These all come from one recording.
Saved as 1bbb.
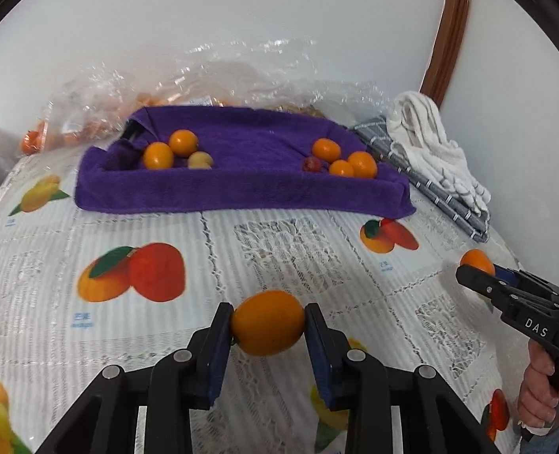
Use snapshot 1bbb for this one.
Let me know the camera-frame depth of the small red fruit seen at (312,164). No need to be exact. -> 279 mm
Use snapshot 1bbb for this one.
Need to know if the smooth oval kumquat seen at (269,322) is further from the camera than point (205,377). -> yes
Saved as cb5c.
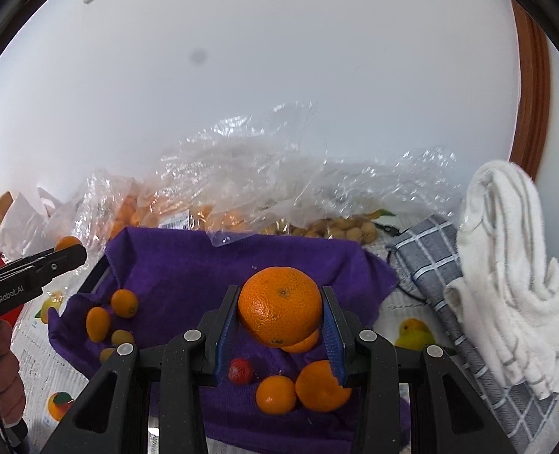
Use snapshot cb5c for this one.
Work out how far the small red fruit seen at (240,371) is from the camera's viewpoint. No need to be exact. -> 154 mm
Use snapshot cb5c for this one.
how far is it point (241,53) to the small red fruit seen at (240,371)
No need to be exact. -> 368 mm
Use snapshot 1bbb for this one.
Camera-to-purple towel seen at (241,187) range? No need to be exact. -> 205 mm
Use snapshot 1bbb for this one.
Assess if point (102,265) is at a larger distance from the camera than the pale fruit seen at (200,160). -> no
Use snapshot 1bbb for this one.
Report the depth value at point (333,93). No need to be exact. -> 380 mm
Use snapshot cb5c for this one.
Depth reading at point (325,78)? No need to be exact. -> 265 mm
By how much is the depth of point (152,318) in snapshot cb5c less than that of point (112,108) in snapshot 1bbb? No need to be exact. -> 52 mm
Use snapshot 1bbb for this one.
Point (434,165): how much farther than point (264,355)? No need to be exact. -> 247 mm
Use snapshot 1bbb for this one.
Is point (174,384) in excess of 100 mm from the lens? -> no
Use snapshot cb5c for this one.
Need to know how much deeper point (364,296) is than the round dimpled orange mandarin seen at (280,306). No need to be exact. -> 100 mm
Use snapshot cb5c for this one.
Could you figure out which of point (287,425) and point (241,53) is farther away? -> point (241,53)
